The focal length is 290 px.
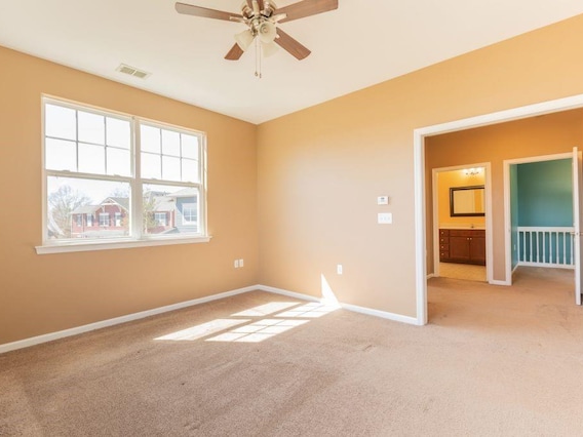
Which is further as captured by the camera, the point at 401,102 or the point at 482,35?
the point at 401,102

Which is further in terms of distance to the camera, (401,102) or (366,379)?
(401,102)

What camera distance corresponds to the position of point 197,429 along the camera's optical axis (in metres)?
1.73

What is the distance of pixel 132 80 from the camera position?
347cm

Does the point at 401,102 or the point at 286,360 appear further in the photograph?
the point at 401,102

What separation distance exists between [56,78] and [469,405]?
4.65m

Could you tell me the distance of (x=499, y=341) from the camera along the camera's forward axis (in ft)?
9.29

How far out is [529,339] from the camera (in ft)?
9.39

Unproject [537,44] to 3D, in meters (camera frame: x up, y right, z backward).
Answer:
(1.52, 2.15, -2.57)

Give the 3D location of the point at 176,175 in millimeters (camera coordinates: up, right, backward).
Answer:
(595, -1618, -4127)

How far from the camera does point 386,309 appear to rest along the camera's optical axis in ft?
11.6

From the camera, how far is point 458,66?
3.00 meters

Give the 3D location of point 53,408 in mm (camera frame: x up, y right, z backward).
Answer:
(-1256, -1567, -1945)

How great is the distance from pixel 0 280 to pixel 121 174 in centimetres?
154

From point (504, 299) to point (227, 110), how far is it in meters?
4.90

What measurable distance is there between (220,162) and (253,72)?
5.36ft

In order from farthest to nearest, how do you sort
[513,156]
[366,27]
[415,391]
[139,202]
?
[513,156] > [139,202] > [366,27] > [415,391]

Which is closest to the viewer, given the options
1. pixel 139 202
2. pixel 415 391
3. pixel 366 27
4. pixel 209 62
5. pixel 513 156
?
pixel 415 391

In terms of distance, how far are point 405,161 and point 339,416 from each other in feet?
8.65

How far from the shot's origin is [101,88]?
3.38m

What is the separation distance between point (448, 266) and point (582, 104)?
513 cm

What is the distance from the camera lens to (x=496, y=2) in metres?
2.25

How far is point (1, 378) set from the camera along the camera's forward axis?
2.33 metres
